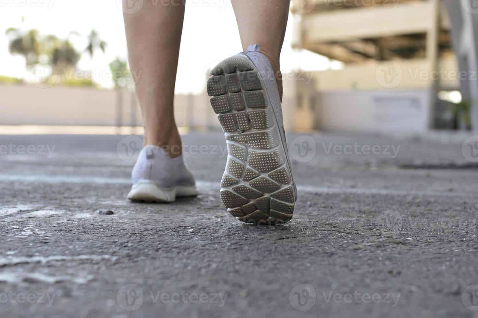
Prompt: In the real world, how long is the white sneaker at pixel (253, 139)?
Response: ~236 mm

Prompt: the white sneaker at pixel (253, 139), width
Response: ~80 mm

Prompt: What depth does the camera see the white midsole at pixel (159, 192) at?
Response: ~1225 mm

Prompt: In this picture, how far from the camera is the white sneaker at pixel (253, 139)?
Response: ~994 mm

